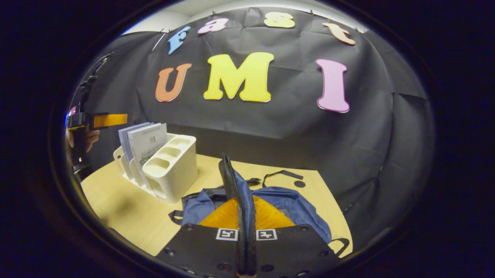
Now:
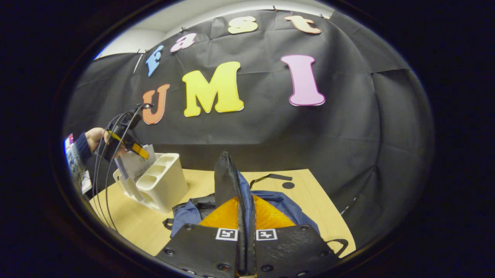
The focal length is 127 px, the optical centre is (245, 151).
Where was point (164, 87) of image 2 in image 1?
[185, 66]
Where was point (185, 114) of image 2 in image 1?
[205, 96]
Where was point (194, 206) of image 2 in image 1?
[208, 198]
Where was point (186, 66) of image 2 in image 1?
[214, 49]
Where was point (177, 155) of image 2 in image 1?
[193, 138]
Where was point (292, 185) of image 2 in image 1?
[303, 184]
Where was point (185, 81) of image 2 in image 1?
[210, 63]
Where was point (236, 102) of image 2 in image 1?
[263, 94]
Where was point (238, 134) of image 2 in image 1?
[259, 126]
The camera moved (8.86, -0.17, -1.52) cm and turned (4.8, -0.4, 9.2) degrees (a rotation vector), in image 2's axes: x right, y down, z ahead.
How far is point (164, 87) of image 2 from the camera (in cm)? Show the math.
Match in image 1: (185, 66)
Lens distortion: too large to triangulate
Depth ≈ 63.6 cm
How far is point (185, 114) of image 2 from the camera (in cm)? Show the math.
Match in image 1: (205, 96)
Lens distortion: too large to triangulate
Depth ≈ 66.4 cm
